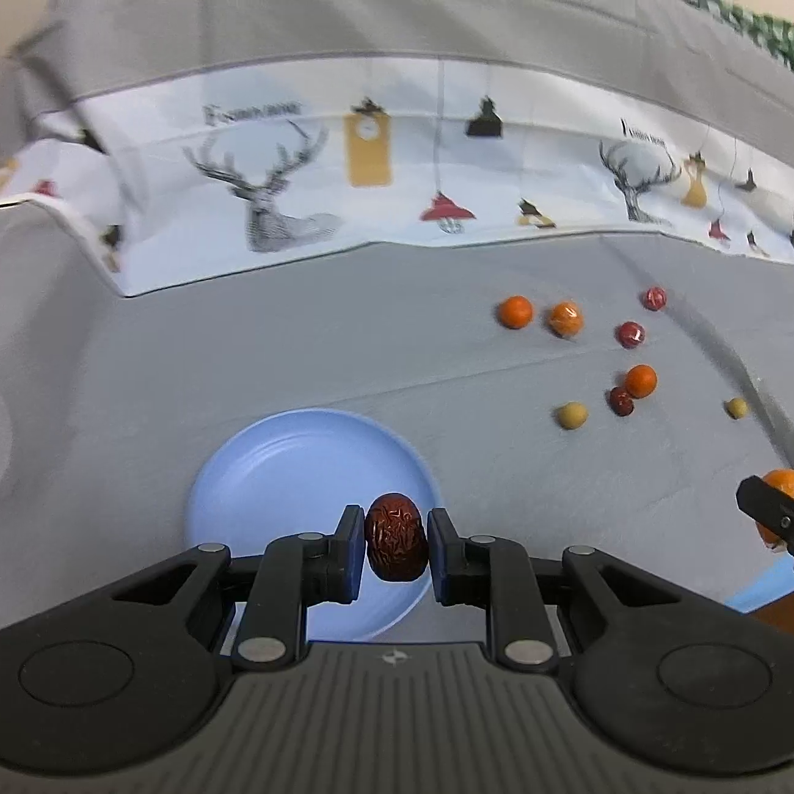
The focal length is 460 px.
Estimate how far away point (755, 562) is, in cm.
35.7
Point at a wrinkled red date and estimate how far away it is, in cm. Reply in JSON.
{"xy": [397, 536], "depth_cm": 12.8}
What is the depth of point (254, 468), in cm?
36.6
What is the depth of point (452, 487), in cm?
38.6
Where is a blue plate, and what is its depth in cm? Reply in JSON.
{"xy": [265, 489], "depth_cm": 36.0}
